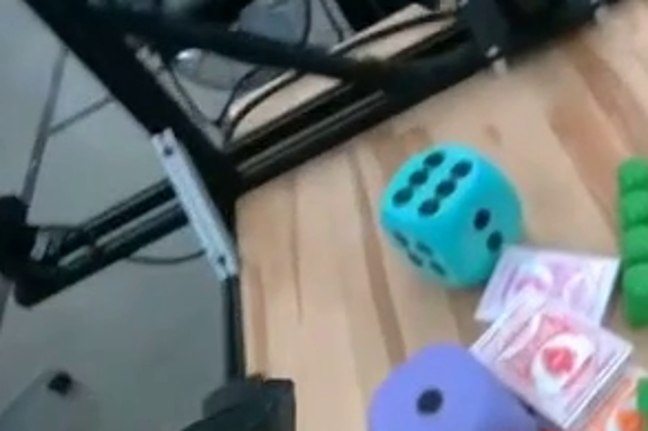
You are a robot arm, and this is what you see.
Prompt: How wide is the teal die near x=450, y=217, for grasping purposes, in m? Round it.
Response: Approx. 0.10 m

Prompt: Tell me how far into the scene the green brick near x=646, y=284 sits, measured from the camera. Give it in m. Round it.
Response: Approx. 0.46 m

